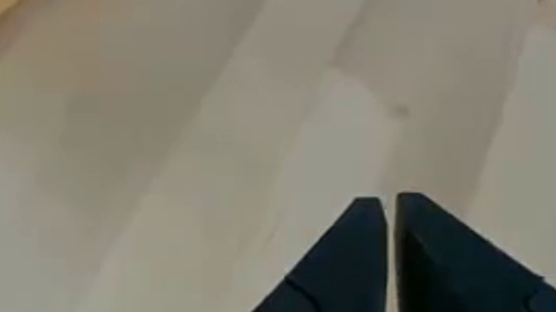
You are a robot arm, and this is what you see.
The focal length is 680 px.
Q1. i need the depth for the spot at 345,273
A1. 7.7 centimeters

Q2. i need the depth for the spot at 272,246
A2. 31.1 centimeters

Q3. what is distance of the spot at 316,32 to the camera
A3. 36.2 centimeters

